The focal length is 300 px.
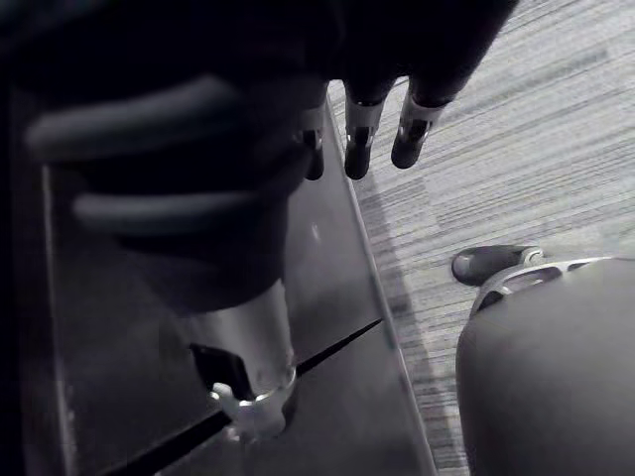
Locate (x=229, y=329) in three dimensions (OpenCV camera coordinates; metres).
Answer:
(-0.018, 0.018, 0.067)

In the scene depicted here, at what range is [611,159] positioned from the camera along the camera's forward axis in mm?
528

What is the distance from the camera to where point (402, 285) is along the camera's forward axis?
25.50 inches

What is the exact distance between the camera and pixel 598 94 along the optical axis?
540 millimetres

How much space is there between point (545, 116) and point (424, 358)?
52.5 centimetres

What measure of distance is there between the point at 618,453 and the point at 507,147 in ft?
1.996

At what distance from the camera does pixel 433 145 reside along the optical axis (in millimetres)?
640

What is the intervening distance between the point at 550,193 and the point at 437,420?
488 millimetres

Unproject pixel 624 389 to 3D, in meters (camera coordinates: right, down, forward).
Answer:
(0.145, 0.066, 0.134)

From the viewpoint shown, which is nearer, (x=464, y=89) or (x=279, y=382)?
(x=279, y=382)

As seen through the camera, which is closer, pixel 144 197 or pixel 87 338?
pixel 144 197

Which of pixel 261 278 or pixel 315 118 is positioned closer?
pixel 261 278

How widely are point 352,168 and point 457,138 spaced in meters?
0.558

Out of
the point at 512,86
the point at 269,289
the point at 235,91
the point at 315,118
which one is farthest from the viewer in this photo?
the point at 512,86

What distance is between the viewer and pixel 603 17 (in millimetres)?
534

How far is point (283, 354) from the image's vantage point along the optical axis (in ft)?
0.245

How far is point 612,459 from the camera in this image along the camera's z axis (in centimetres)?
11.6

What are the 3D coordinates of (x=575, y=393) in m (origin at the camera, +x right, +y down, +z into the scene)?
(0.130, 0.071, 0.144)

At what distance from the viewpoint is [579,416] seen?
13.5cm

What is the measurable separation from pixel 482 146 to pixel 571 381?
1.873 feet

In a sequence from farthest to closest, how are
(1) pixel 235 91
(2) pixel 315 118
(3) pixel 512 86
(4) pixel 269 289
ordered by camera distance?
(3) pixel 512 86 > (2) pixel 315 118 > (4) pixel 269 289 > (1) pixel 235 91

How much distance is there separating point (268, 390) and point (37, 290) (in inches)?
3.83

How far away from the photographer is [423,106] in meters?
0.123
